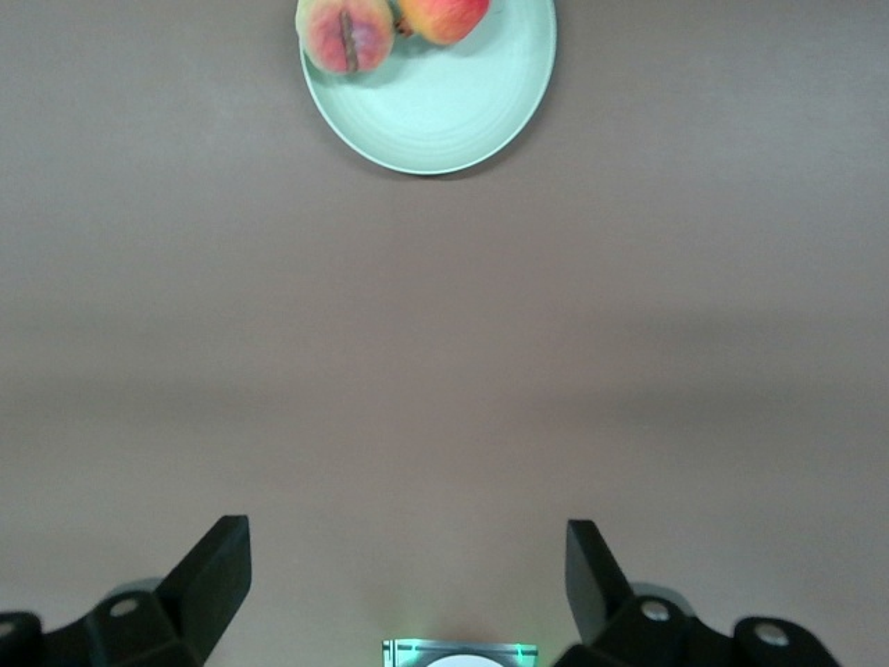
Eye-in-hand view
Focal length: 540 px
Question: What left-right and up-down translation of the end effector aligns it with the peach seen at [347, 35], leaving depth alone?
A: right 69 mm / up 273 mm
B: left 69 mm / down 273 mm
C: right 69 mm / down 273 mm
D: left 69 mm / up 273 mm
Answer: D

Question: How far does the hand have to reach forward to get level with the peach seen at [347, 35]?
A: 183 mm
B: 108 mm
C: 311 mm
Answer: C

Question: For alignment with the green plate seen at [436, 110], what lateral step should the arm take (millimetres)?
Answer: right 4 mm

Question: How far ahead of your fingertips is the green plate, counting only the way the gripper faces?
A: 635 mm
B: 368 mm
Answer: B

